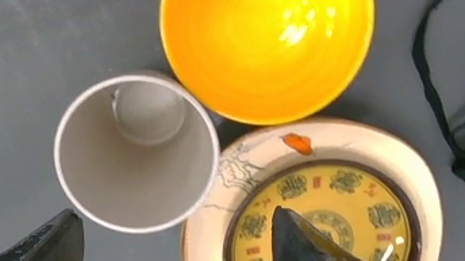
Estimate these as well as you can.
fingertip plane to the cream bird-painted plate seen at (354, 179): 15.5 cm
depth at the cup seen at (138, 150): 40.0 cm
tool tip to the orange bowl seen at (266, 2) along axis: 21.2 cm
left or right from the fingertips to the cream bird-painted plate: right
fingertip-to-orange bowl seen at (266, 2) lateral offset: right: 5.4 cm
